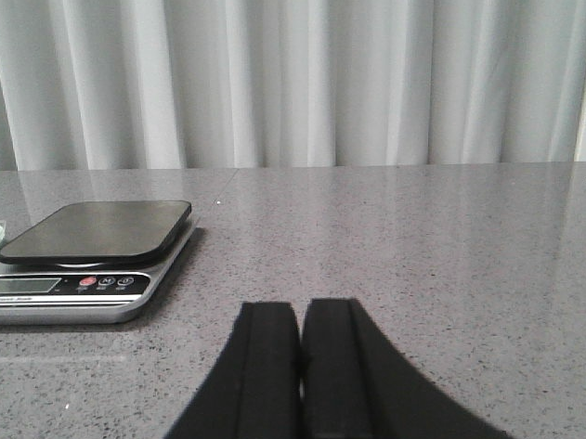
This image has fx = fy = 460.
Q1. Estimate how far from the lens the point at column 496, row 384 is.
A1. 26.5 cm

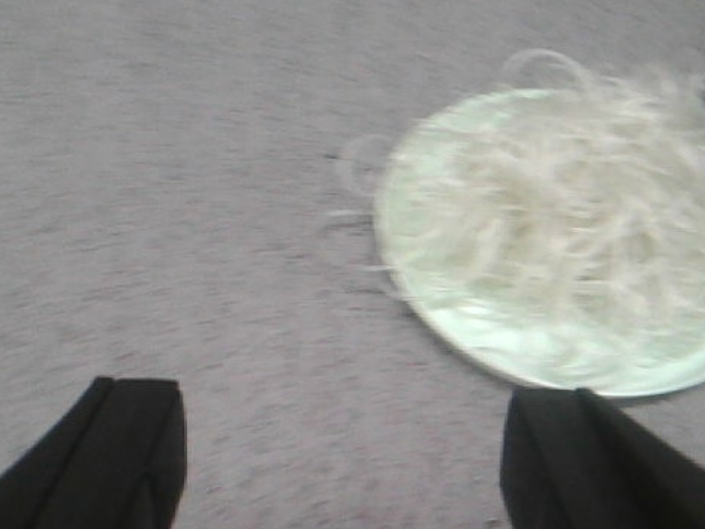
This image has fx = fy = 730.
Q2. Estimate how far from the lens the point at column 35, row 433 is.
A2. 29.4 cm

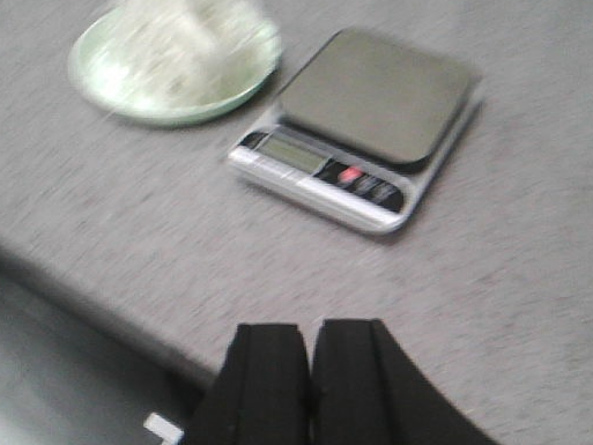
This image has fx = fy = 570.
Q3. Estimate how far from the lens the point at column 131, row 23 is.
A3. 48.6 cm

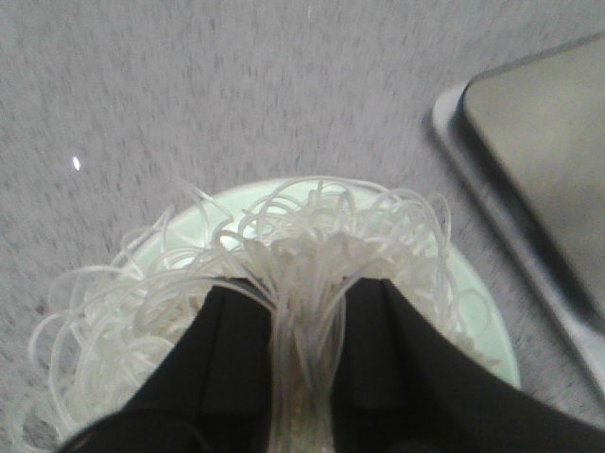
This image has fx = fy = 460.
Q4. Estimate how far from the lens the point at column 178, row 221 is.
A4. 23.3 cm

